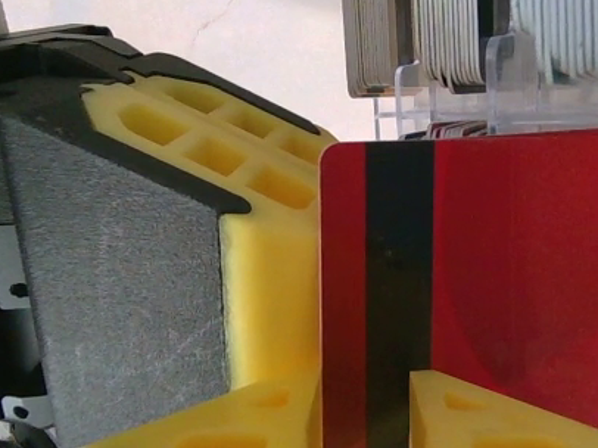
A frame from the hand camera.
measured distance point (x=102, y=410) to point (x=307, y=77) (centimeters):
17.7
point (x=544, y=401) observed depth (centimeters):
8.2
camera range to point (x=102, y=410) (centimeters):
9.8
point (x=414, y=201) camera range (centimeters):
7.9
